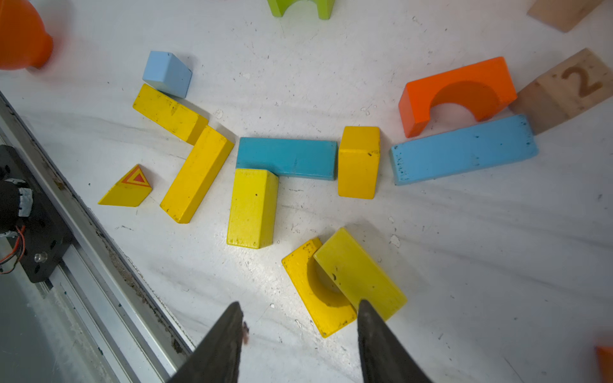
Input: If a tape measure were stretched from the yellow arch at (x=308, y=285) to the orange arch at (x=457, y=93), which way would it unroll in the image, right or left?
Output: right
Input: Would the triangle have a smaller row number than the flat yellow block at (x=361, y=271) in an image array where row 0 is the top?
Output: yes
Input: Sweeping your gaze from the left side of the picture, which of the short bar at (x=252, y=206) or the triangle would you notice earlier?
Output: the triangle
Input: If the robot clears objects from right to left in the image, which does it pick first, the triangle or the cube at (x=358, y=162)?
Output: the cube
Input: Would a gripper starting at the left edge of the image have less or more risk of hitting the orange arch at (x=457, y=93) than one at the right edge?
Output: less
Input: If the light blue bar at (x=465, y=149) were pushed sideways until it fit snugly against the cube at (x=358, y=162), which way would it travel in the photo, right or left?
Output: left
